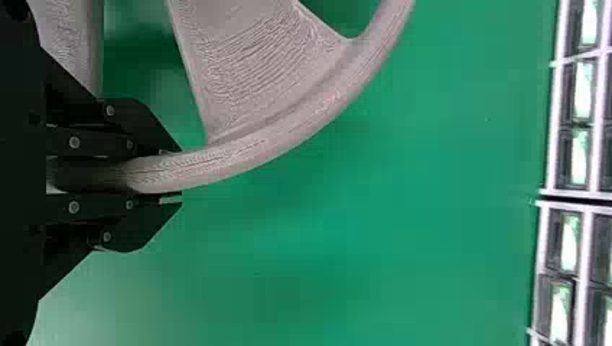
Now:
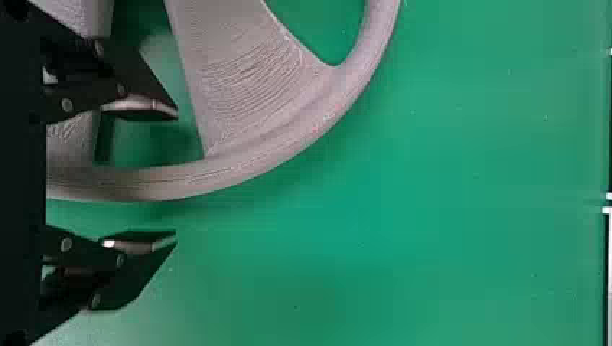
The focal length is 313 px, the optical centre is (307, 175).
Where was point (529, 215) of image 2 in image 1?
[472, 206]
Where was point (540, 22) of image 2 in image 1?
[490, 36]
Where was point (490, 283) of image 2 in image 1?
[436, 263]
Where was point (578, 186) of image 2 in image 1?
[517, 182]
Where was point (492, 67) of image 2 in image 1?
[446, 74]
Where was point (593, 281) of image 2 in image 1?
[525, 264]
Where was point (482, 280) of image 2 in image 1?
[429, 261]
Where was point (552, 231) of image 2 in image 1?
[492, 220]
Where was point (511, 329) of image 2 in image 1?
[453, 303]
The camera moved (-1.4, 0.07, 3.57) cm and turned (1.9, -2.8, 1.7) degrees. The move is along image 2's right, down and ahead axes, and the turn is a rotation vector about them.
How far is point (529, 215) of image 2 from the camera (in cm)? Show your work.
Same point in image 1: (472, 206)
Lens distortion: small
Without the rotation = (472, 206) rotated by (-1.9, 2.8, -1.7) degrees = (494, 212)
Disparity in x = 494 - 529 = -35 px
Pixels from centre = 494 - 307 = 187 px
Depth = (focal length * move right - pixels from centre * move ahead) / disparity = (313 * (-1.4) - 187 * 3.57) / (-35) = (-438.2 - 667.59) / (-35) = -1105.79 / (-35) = 31.6 cm
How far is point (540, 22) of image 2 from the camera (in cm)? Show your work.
Same point in image 1: (490, 36)
Lens distortion: small
Without the rotation = (490, 36) rotated by (-1.9, 2.8, -1.7) degrees = (504, 39)
Disparity in x = 504 - 540 = -36 px
Pixels from centre = 504 - 307 = 197 px
Depth = (focal length * move right - pixels from centre * move ahead) / disparity = (313 * (-1.4) - 197 * 3.57) / (-36) = (-438.2 - 703.29) / (-36) = -1141.49 / (-36) = 31.7 cm
